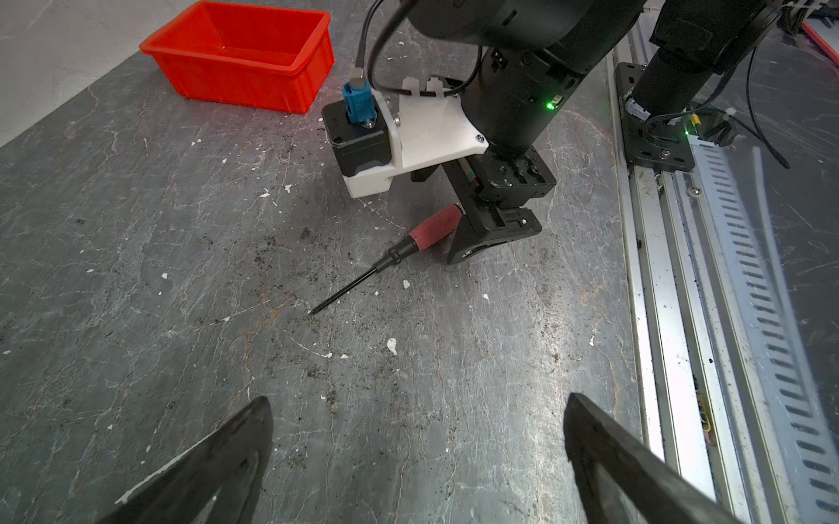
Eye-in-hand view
Do we move right or left to line up with the screwdriver at pixel (441, 224)?
Answer: Right
Can you tell how far the screwdriver at pixel (441, 224) is from the camera? (Unit: cm)
Answer: About 28.1cm
